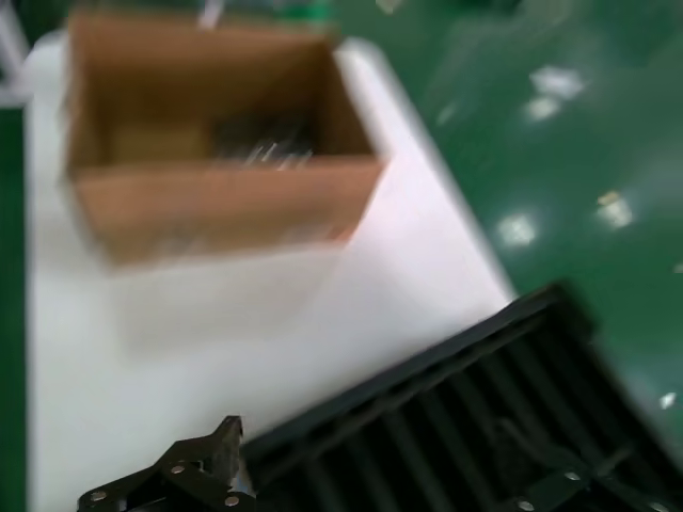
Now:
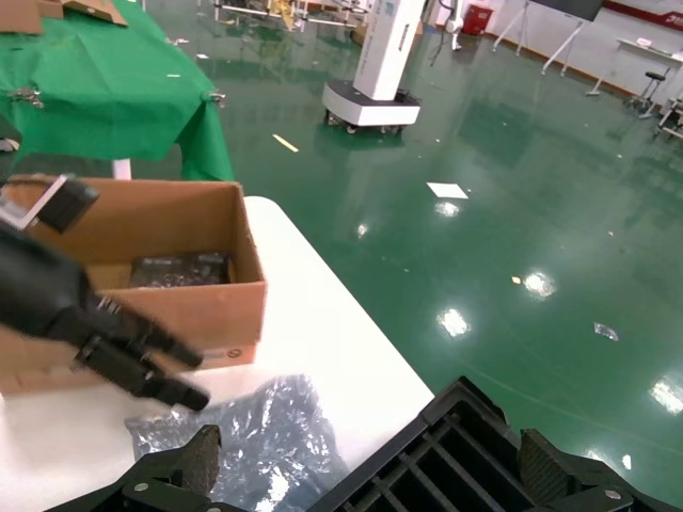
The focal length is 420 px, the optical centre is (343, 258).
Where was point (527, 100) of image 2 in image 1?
out of view
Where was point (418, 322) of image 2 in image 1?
[488, 220]
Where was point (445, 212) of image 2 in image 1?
[546, 107]
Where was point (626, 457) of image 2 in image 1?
[669, 396]
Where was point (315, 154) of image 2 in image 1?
[414, 13]
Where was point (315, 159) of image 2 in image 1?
[413, 19]
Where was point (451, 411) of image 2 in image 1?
[539, 312]
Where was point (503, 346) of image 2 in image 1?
[570, 262]
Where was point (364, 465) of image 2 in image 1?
[439, 345]
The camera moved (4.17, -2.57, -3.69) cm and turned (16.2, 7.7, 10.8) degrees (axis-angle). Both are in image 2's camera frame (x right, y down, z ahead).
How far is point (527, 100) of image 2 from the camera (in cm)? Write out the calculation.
Match in image 1: out of view, so can't triangulate
Depth by eye ≈ 506.5 cm
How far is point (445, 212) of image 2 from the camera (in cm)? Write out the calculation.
Match in image 1: (546, 107)
Lens distortion: small
With the camera's turn undone = (546, 107) rotated by (-16.2, -7.7, -10.8) degrees = (452, 209)
Parallax in x = 452 - 445 = 7 px, too small to triangulate
Depth by eye ≈ 259.2 cm
